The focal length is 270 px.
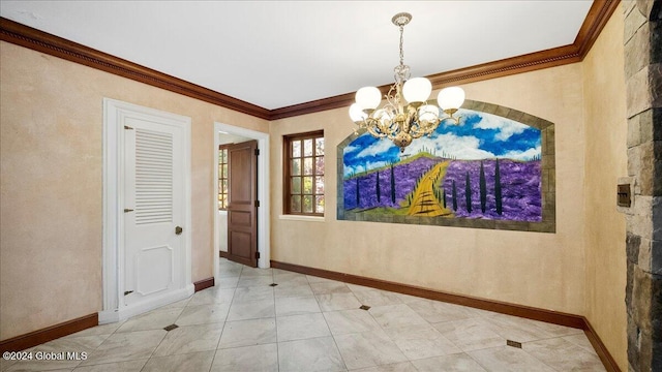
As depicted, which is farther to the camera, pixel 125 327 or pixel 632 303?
pixel 125 327

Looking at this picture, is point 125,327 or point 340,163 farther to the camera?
point 340,163

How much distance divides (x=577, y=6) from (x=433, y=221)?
2227 millimetres

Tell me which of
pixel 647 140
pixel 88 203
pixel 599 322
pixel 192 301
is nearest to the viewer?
pixel 647 140

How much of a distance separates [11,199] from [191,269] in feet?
5.84

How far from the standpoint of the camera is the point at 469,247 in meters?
3.01

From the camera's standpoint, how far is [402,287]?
133 inches

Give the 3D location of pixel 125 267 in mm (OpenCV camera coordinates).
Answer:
(-2149, 850, 2799)

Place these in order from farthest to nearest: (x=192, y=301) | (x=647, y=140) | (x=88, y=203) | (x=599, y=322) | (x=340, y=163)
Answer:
(x=340, y=163) → (x=192, y=301) → (x=88, y=203) → (x=599, y=322) → (x=647, y=140)

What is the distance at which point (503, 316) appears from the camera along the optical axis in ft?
9.03

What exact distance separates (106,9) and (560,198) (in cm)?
420

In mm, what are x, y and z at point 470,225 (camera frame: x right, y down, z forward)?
(1566, 448, 3010)

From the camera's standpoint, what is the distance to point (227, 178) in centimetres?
525

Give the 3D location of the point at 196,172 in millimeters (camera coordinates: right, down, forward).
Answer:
(-1760, -182, 3486)

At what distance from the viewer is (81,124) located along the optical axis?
99.7 inches

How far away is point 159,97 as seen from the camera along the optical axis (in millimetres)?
3145

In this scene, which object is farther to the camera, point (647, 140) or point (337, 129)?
point (337, 129)

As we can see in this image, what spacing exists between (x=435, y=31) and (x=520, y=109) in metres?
1.28

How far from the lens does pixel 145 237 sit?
297cm

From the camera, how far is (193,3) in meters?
1.93

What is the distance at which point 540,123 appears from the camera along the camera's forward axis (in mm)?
2670

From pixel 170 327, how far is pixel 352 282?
2199 millimetres

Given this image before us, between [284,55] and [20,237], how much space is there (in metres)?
2.75
